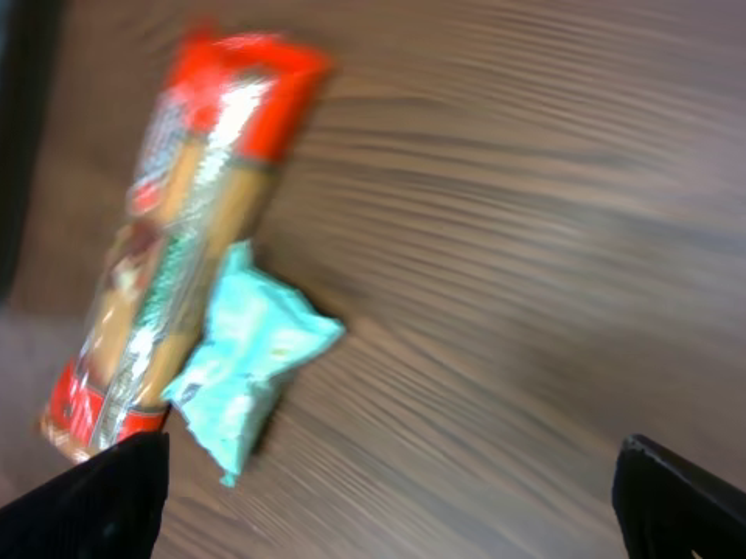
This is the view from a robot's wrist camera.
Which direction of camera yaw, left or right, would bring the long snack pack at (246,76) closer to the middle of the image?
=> Left
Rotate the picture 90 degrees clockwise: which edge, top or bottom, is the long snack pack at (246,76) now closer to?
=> Top
